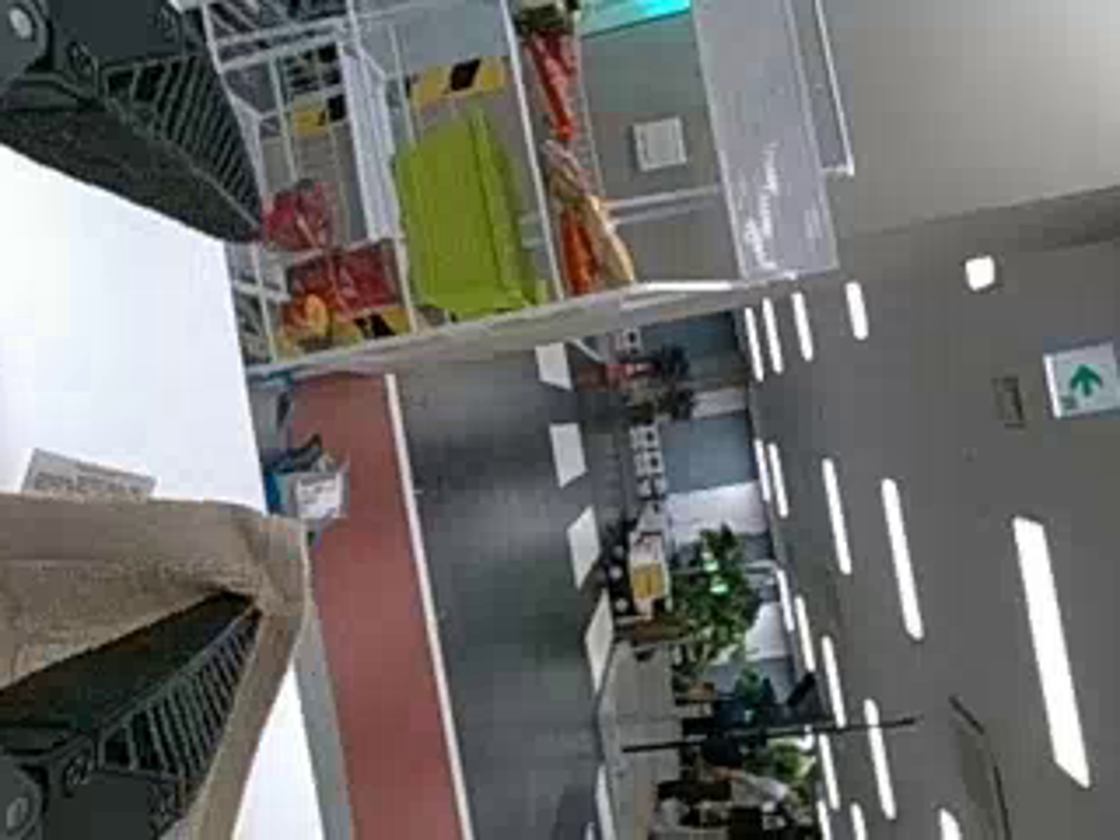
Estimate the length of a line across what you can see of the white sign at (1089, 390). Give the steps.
Physical size ≈ 24.7 cm
Endpoints: (1083, 347), (1094, 416)
Size in the image = sqrt((1094 - 1083)^2 + (416 - 347)^2) = 70 px
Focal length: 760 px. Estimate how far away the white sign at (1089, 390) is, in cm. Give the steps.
Distance from the camera = focal length * physical size / size in the image = 760 * 24.7 / 70 = 268.2 cm
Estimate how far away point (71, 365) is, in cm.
36.0
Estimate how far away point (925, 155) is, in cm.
186.6
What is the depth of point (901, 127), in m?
1.88
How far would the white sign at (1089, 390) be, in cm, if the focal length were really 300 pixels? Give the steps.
Distance from the camera = focal length * physical size / size in the image = 300 * 24.7 / 70 = 105.9 cm
